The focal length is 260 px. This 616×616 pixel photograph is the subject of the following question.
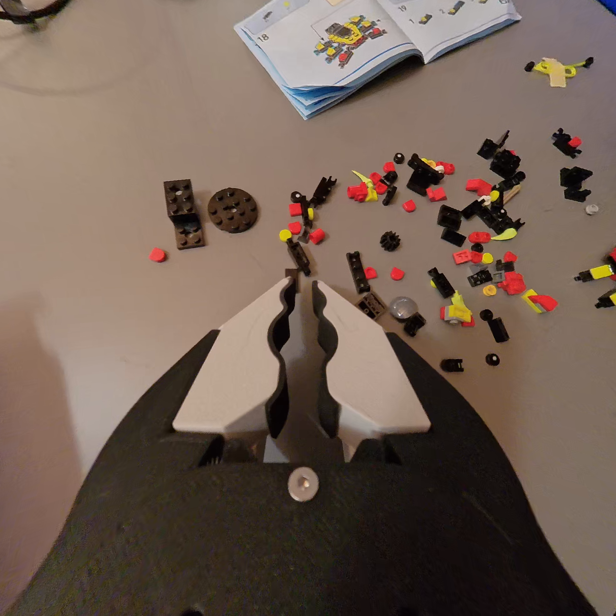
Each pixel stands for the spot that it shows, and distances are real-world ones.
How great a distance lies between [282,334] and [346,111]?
19.9 cm

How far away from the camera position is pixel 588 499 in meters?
0.159

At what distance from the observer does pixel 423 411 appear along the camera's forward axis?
0.068 metres

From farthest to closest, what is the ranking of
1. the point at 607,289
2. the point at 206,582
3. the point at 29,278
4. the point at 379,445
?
the point at 607,289 > the point at 29,278 > the point at 379,445 > the point at 206,582

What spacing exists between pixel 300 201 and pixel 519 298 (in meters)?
0.171

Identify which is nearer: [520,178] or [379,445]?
[379,445]

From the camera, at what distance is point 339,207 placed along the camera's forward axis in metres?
0.185

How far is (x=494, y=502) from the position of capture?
5.1 cm

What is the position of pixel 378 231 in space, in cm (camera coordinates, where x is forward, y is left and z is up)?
(18.5, -5.0, 5.5)

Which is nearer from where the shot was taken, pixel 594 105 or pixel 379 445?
pixel 379 445

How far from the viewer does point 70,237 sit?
15.7cm

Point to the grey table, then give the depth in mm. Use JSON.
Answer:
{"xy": [100, 133], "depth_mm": 174}

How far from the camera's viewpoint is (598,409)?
0.174 m

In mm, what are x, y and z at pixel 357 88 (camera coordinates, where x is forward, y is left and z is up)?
(205, -39, 174)

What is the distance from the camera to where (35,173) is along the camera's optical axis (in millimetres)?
163

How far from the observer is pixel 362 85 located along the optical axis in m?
0.205

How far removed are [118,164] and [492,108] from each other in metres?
0.302

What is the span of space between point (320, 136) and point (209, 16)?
138 millimetres
